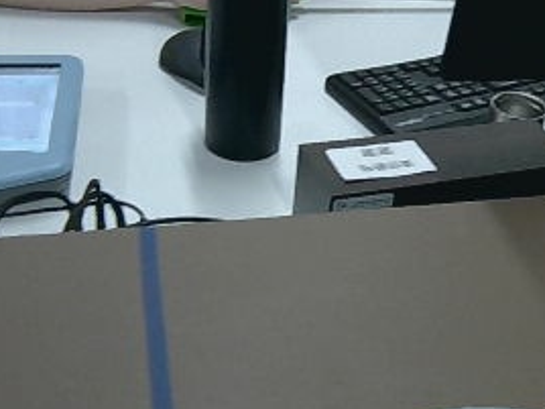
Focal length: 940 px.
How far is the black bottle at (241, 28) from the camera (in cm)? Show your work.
Physical span ≈ 6.6 cm
Edge pixels: (208, 26), (285, 31)
Span in the image = √((285 - 208)² + (31 - 26)²) = 77 px
Depth = focal length · physical span / span in the image = 940 · 6.6 / 77 = 80.6 cm
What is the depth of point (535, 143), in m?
0.816
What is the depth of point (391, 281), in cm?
57.2
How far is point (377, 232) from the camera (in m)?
0.613
